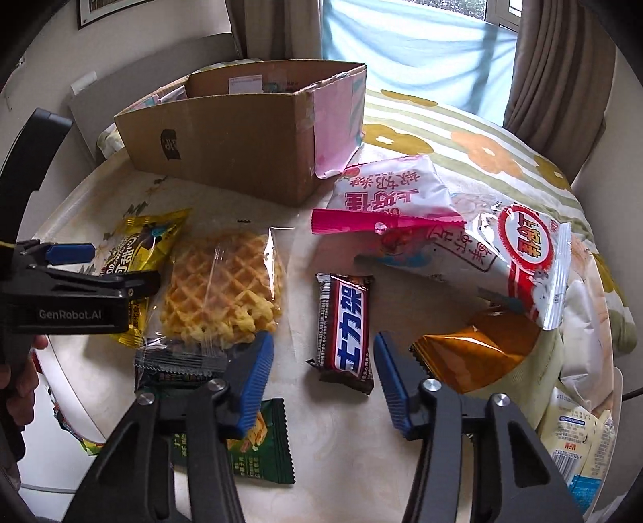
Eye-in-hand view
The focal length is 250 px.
> Any idea how far the surface at <333, 411> is from the surface at <191, 318> (m)?
Roughly 0.100 m in a straight line.
> Is the separation between the surface at <471, 274> and the camera under 0.08 m?
No
> The surface at <359, 463> is how far from the camera (m)?
The depth is 0.109 m.
> Depth reading at the surface at <220, 427> (m)?
0.060 m or so.
